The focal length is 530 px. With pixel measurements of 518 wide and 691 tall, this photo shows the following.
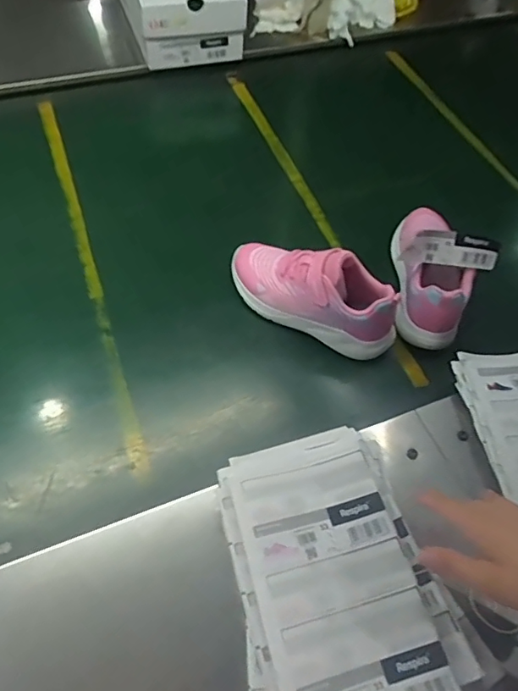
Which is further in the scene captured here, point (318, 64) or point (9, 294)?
point (318, 64)

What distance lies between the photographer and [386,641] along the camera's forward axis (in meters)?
0.441

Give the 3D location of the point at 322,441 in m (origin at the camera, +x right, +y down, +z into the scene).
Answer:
(0.069, 0.103, 0.566)

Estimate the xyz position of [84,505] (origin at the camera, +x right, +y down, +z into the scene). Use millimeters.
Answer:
(-181, 165, 545)

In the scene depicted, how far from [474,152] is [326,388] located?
525mm

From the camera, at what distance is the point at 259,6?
1.147 meters

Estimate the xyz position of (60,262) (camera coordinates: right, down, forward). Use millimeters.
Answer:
(-268, -111, 712)

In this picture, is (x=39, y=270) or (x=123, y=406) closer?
(x=123, y=406)

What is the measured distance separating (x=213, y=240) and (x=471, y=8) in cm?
86.7

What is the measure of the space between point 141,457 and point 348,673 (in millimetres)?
287

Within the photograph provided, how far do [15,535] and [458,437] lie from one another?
47.5cm

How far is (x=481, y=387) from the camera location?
0.603 metres

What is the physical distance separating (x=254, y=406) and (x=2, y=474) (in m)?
0.283

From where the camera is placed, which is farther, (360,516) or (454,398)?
(454,398)

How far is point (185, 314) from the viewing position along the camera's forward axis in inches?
28.40

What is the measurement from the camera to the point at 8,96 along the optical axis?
90.8cm

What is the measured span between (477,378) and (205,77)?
742mm

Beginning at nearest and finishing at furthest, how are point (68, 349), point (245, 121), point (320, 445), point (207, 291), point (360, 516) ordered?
point (360, 516) < point (320, 445) < point (68, 349) < point (207, 291) < point (245, 121)

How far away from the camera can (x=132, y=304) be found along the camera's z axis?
0.747 metres

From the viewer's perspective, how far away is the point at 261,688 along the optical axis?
432mm

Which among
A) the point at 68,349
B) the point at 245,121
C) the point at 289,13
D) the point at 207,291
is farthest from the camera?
the point at 289,13

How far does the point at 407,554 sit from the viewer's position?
0.487 m

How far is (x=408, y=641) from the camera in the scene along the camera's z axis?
440 millimetres
